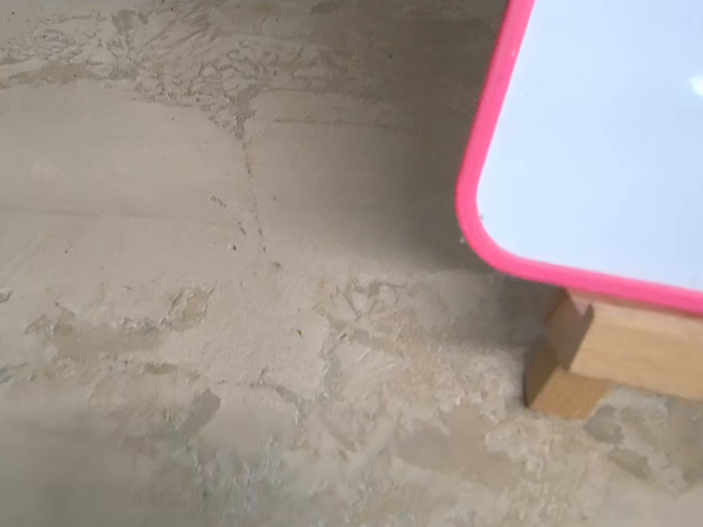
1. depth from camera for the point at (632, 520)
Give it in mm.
191 millimetres
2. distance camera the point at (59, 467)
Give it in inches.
6.4 inches
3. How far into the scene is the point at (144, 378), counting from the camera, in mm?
187 millimetres
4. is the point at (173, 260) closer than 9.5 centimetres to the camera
No
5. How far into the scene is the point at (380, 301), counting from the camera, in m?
0.226 metres
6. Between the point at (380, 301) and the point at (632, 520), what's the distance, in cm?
10.3 centimetres
